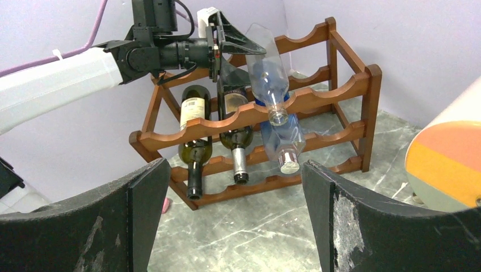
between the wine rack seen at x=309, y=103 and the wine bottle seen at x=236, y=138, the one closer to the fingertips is the wine rack.
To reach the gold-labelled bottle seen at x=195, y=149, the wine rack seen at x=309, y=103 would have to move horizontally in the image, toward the left.
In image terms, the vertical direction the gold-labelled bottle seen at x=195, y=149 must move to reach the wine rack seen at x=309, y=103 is up.
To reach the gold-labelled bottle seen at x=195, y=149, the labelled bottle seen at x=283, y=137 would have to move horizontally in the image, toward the left.
